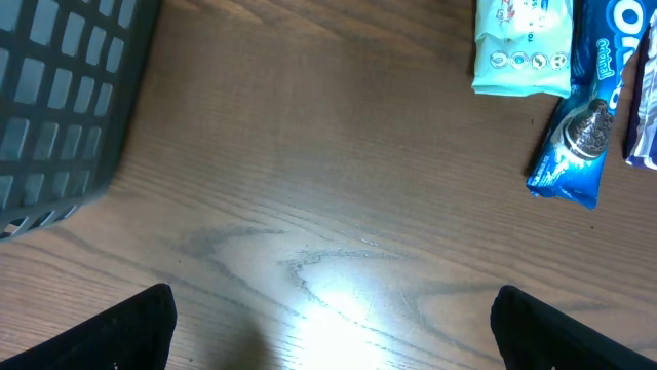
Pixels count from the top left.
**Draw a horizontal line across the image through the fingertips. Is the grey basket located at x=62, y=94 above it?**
yes

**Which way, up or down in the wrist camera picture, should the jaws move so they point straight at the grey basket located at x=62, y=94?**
up

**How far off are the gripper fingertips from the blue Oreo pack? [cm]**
26.2

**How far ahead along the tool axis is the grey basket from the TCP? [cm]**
15.3

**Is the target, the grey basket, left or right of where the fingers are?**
left

